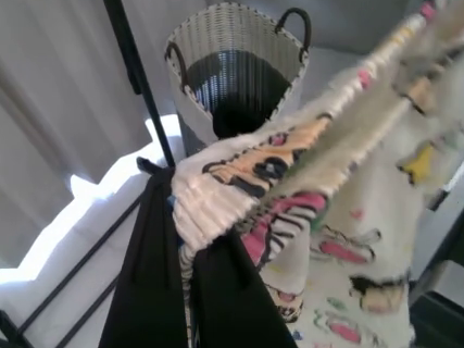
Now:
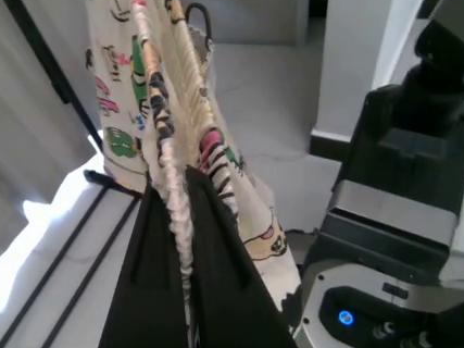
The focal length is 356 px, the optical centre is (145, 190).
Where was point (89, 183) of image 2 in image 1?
[140, 170]
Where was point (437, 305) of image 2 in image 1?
out of view
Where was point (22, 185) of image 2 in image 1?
[73, 161]
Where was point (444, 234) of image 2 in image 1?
out of view
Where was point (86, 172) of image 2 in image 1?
[139, 159]
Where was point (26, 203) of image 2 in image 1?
[74, 179]
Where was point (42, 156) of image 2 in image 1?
[98, 135]
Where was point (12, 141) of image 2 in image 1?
[72, 118]
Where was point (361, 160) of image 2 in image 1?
out of view
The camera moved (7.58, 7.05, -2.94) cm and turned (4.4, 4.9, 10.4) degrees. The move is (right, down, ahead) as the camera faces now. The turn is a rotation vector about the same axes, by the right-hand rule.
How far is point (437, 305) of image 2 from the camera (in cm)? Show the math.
In image 1: out of view, so can't triangulate
Estimated depth ≈ 39.6 cm
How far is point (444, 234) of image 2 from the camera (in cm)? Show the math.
In image 1: out of view, so can't triangulate
Estimated depth ≈ 44.0 cm
